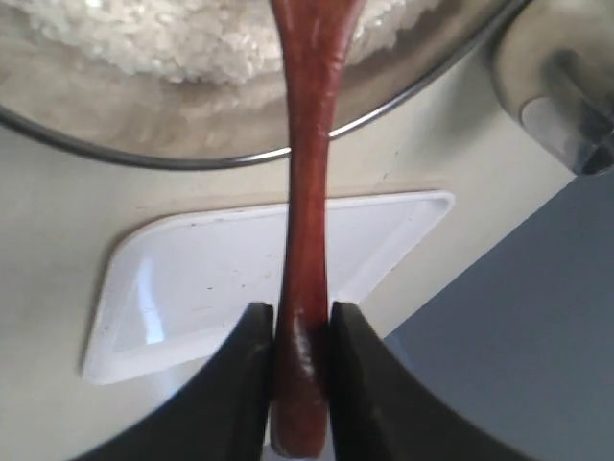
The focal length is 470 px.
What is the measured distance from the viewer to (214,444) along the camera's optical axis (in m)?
0.062

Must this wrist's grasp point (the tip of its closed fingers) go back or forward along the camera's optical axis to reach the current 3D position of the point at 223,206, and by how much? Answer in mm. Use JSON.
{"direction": "forward", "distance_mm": 131}

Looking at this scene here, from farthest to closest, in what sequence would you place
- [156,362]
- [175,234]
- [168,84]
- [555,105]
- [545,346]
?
[545,346]
[156,362]
[175,234]
[555,105]
[168,84]

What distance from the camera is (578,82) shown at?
205 millimetres

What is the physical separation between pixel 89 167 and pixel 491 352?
82.2 centimetres

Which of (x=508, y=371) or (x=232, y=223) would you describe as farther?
(x=508, y=371)

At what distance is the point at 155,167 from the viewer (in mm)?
109

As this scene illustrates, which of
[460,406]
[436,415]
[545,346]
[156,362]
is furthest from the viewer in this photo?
[460,406]

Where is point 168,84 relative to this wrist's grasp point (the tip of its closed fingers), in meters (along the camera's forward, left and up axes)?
(0.003, 0.035, 0.065)

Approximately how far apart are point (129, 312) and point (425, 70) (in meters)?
0.242

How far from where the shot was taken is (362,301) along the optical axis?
0.510m

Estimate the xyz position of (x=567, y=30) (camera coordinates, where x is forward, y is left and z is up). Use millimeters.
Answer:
(207, -113, 78)

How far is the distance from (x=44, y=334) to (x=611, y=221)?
28.18 inches

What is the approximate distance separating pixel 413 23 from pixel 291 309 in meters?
0.087

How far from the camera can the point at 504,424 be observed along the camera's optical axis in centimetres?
83.7

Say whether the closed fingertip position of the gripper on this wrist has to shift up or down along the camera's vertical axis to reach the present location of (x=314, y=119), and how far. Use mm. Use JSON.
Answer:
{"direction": "up", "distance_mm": 50}

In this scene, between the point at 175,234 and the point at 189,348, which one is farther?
the point at 189,348

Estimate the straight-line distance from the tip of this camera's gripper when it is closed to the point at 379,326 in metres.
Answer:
0.547

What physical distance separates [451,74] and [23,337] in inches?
10.87

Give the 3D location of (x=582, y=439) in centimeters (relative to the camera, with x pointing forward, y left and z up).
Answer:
(72.8, -42.3, -34.9)

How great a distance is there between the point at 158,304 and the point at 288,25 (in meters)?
0.253

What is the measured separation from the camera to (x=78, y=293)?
0.843 feet

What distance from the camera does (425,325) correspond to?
38.14 inches

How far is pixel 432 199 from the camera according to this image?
36.3 cm

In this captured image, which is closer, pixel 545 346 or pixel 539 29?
pixel 539 29

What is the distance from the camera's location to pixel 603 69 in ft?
0.649

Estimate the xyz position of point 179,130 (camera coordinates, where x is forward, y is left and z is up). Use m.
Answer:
(0.118, 0.031, 0.020)
